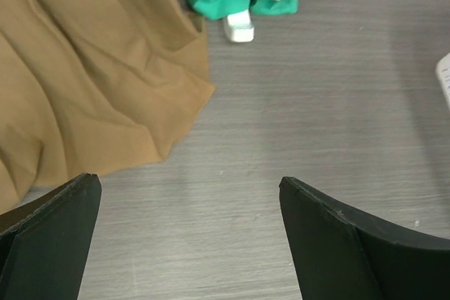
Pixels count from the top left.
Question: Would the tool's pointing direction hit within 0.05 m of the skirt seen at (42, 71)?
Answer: Nope

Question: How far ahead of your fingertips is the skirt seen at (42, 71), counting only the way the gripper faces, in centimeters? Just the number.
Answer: 13.7

